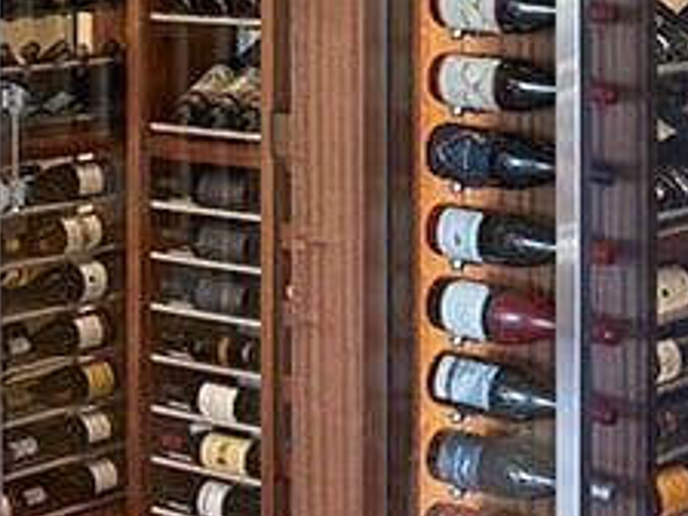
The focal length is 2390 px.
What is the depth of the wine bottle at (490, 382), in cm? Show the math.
Opposite edges: (427, 376), (554, 403)
Physical span ≈ 19.5 cm
Span in pixels = √((554 − 427)² + (403 − 376)²) = 130 px
Distance from the camera = focal length × physical span ÷ span in pixels = 2390 × 19.5 ÷ 130 = 358.5 cm
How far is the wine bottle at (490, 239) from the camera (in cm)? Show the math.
Opposite edges: (426, 232), (555, 245)
Physical span ≈ 19.3 cm
Span in pixels = √((555 − 426)² + (245 − 232)²) = 130 px
Distance from the camera = focal length × physical span ÷ span in pixels = 2390 × 19.3 ÷ 130 = 354.8 cm
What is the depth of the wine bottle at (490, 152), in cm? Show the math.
Opposite edges: (426, 151), (555, 168)
Physical span ≈ 19.5 cm
Span in pixels = √((555 − 426)² + (168 − 151)²) = 130 px
Distance from the camera = focal length × physical span ÷ span in pixels = 2390 × 19.5 ÷ 130 = 358.5 cm
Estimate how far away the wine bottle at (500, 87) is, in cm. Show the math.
Opposite edges: (429, 83), (555, 83)
Physical span ≈ 18.7 cm
Span in pixels = 555 − 429 = 126 px
Distance from the camera = focal length × physical span ÷ span in pixels = 2390 × 18.7 ÷ 126 = 354.7 cm
